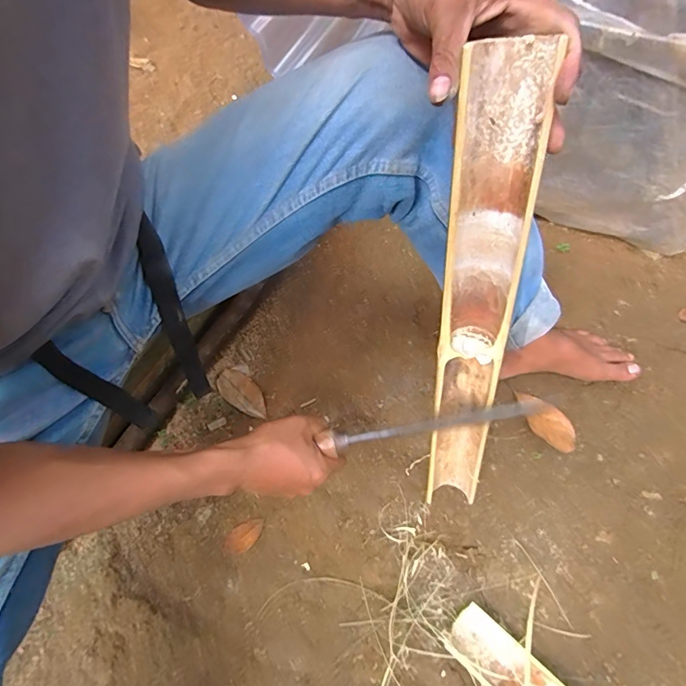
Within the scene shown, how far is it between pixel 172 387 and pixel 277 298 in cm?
24.1

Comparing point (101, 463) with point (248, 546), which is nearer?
point (101, 463)

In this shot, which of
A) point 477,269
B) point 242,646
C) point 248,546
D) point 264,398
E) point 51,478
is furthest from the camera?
point 264,398

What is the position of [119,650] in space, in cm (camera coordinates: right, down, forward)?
(-26.5, 36.3, 48.9)

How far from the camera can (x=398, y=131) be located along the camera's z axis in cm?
37.0

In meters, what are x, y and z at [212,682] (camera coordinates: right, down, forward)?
(-0.148, 0.384, 0.471)

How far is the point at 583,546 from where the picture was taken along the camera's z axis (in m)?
0.550

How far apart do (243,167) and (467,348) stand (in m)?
0.267

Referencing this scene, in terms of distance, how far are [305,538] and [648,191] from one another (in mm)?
732

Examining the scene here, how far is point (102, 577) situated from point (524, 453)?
0.586 meters

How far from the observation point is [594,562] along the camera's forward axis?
1.778 ft

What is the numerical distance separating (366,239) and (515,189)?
0.502 m

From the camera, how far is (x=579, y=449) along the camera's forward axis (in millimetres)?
619

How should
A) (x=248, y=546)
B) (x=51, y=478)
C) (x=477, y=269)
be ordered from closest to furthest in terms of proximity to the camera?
(x=51, y=478)
(x=477, y=269)
(x=248, y=546)

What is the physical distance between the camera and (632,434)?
0.623 metres

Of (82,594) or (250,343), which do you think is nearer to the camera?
(82,594)

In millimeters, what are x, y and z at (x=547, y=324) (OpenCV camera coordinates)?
(270, -24, 571)

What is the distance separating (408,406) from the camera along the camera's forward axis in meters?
0.645

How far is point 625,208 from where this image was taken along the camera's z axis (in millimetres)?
724

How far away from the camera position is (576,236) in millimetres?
801

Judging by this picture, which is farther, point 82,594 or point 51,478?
point 82,594

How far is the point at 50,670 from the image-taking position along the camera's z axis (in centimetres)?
47.9

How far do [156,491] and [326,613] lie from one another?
301 millimetres
